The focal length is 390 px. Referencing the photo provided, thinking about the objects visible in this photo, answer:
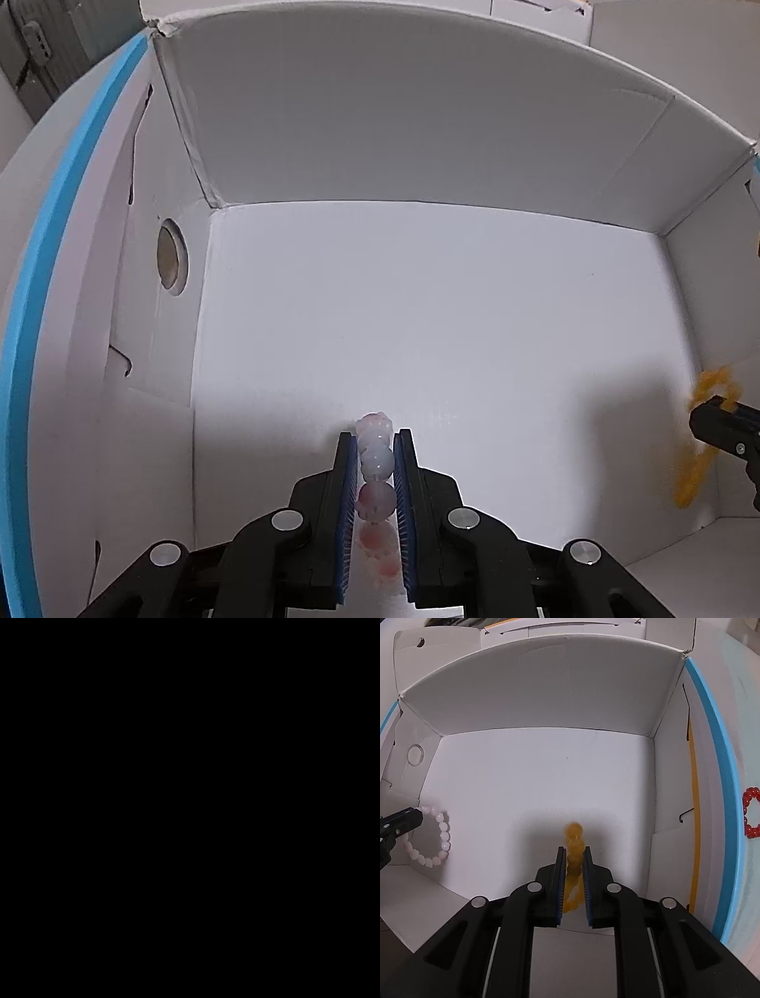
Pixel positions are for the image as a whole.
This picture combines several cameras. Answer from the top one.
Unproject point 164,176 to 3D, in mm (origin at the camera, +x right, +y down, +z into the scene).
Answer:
(-87, -57, 138)

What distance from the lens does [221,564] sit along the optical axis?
6.1 cm

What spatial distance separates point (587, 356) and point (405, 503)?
6.47 inches

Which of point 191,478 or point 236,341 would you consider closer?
point 191,478

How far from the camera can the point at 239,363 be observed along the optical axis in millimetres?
176

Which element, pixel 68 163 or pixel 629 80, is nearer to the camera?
pixel 68 163

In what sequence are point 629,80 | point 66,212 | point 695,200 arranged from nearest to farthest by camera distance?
point 66,212 < point 629,80 < point 695,200

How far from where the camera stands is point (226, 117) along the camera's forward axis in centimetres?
15.2

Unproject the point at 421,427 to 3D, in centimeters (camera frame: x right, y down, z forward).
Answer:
(1.9, 5.4, 17.5)

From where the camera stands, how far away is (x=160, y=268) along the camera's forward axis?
0.463 feet

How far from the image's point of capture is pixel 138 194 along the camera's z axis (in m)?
0.12

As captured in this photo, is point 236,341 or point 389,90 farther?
point 236,341

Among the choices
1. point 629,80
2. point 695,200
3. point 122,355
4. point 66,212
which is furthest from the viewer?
point 695,200

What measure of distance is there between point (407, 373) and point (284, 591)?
5.26 inches

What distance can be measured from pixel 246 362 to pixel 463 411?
0.349ft

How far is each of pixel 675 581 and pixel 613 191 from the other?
24.6cm

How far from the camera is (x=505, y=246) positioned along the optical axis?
0.22 m

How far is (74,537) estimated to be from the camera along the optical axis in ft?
0.20

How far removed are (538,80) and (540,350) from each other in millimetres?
137

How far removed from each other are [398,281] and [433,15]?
0.13 metres

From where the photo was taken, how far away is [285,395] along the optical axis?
17.4 centimetres

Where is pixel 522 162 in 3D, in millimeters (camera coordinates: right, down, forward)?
(76, -81, 194)

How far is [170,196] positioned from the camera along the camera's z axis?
148 mm
